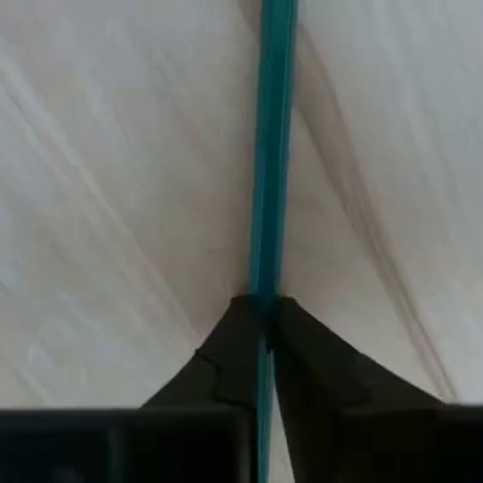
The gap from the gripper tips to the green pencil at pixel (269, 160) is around 4.2 cm.
